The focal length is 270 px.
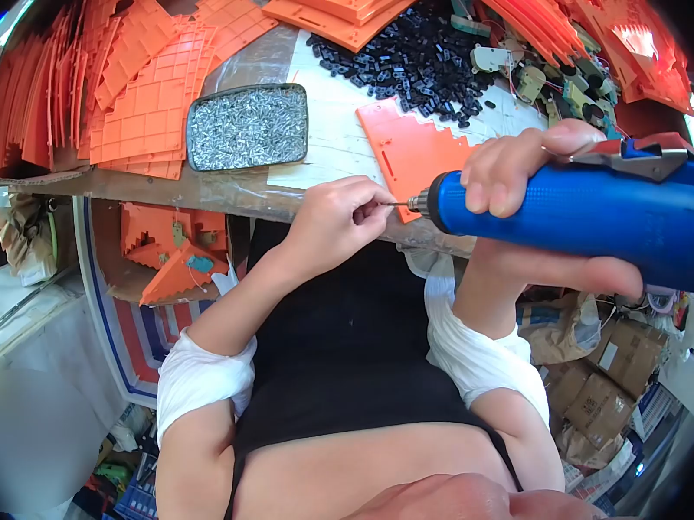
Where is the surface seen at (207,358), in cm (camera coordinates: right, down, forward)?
(-15.5, 11.1, 25.3)

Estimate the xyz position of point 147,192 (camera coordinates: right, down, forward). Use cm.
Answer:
(-24.4, -8.5, 25.3)

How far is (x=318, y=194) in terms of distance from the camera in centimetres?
22.2

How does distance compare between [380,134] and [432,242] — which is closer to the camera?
[380,134]

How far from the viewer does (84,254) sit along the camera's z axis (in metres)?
0.511

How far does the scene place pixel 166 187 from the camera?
257 mm

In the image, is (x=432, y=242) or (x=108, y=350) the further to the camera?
(x=108, y=350)

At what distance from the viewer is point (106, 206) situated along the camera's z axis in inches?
20.44

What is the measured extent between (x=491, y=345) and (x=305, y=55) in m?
0.382

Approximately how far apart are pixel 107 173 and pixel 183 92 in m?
0.154

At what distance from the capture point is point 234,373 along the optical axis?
25.4 centimetres

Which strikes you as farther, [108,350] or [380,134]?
[108,350]

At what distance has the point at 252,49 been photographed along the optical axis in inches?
8.93

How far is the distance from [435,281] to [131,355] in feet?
3.623

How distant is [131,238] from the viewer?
0.502 meters

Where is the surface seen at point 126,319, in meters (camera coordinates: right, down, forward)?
(-0.840, 0.228, 0.744)

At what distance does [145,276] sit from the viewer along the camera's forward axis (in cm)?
62.3

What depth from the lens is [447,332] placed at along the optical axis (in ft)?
0.975

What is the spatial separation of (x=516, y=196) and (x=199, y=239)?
597mm

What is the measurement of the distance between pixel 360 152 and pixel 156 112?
242 mm

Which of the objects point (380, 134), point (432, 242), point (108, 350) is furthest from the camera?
point (108, 350)

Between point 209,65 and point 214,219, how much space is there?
360 mm

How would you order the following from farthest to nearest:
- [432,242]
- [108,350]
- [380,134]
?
[108,350], [432,242], [380,134]
